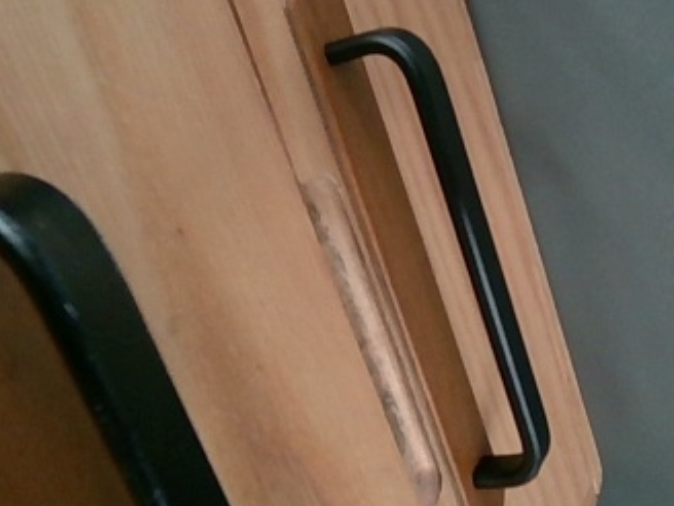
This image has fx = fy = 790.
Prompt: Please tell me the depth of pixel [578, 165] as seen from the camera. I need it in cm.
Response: 36.0 centimetres.

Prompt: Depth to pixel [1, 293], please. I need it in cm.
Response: 15.0 centimetres.

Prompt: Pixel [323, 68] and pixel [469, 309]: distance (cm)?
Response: 11.0 centimetres.

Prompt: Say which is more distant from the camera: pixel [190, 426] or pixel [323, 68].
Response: Pixel [323, 68].

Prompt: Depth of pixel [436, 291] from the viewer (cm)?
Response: 28.6 centimetres.

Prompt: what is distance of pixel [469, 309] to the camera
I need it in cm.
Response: 30.3 centimetres.

